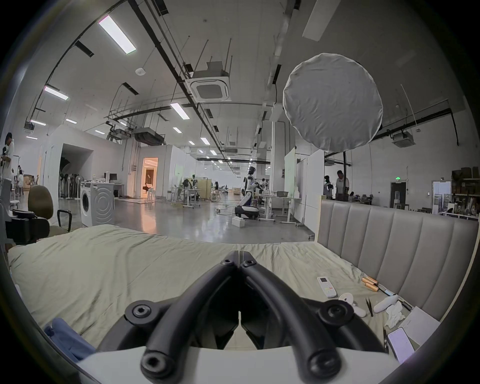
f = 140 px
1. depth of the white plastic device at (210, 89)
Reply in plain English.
108.7 inches.
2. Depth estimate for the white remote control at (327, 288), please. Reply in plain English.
About 16.8 inches.
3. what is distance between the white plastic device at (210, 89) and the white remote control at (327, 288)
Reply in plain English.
Around 151.3 inches, point to point.
